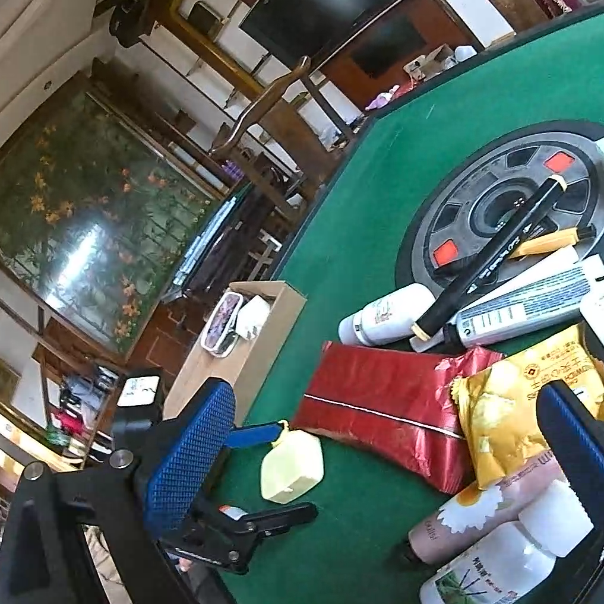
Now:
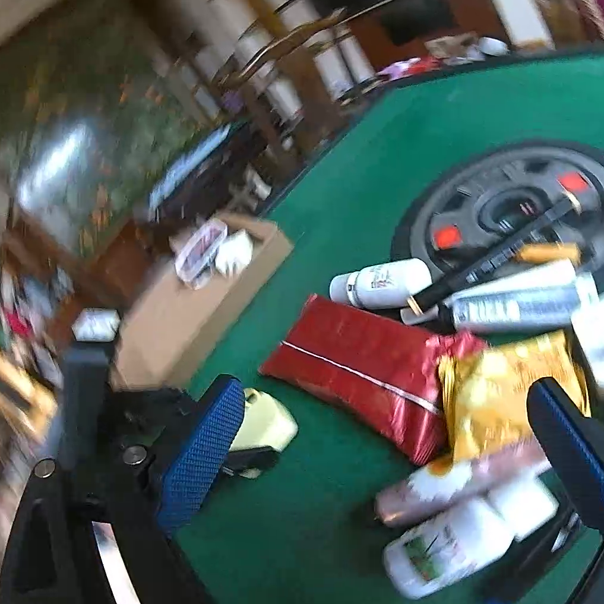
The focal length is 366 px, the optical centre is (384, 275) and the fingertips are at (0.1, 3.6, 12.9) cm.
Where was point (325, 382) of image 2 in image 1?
[347, 427]
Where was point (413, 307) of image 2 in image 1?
[419, 333]
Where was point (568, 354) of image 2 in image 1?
[583, 346]
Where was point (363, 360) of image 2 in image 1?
[379, 398]
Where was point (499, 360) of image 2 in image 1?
[509, 370]
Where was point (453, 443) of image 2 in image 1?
[476, 468]
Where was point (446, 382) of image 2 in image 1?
[461, 405]
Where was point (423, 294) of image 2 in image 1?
[426, 318]
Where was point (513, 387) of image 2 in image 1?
[527, 397]
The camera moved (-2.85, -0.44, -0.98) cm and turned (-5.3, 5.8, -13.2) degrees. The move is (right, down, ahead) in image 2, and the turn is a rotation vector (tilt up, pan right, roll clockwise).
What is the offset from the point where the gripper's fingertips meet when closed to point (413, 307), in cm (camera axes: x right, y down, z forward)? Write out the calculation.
In image 1: (419, 333)
Lens distortion: small
Without the rotation = (419, 333) rotated by (5.3, -5.8, 13.2) degrees = (372, 301)
Shift in x = 372 - 413 = -41 px
Pixels from centre = 372 - 384 = -12 px
Depth = (focal length * move right - pixels from centre * move ahead) / shift = (366 * (-2.85) - (-12) * (-0.98)) / (-41) = (-1043.1 - 11.76) / (-41) = -1054.86 / (-41) = 25.7 cm
Right of the camera = (x - centre x) * depth / focal length = (413 - 384) * 25.7 / 366 = 2.0 cm
Down from the camera = (y - centre y) * depth / focal length = (307 - 275) * 25.7 / 366 = 2.2 cm
Offset = (right, down, depth) - fingertips = (2.0, 2.2, 25.7) - (0.1, 3.6, 12.9) = (1.9, -1.4, 12.8) cm
Would closing now pinch that exact spot? no
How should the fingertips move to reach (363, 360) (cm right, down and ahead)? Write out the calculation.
In image 1: (379, 398)
Lens distortion: small
Without the rotation = (379, 398) rotated by (5.3, -5.8, 13.2) degrees = (319, 354)
Shift in x = 319 - 363 = -44 px
Pixels from centre = 319 - 384 = -65 px
Depth = (focal length * move right - pixels from centre * move ahead) / shift = (366 * (-2.85) - (-65) * (-0.98)) / (-44) = (-1043.1 - 63.7) / (-44) = -1106.8 / (-44) = 25.2 cm
Right of the camera = (x - centre x) * depth / focal length = (363 - 384) * 25.2 / 366 = -1.4 cm
Down from the camera = (y - centre y) * depth / focal length = (360 - 275) * 25.2 / 366 = 5.9 cm
Offset = (right, down, depth) - fingertips = (-1.4, 5.9, 25.2) - (0.1, 3.6, 12.9) = (-1.5, 2.3, 12.3) cm
Would closing now pinch that exact spot? no
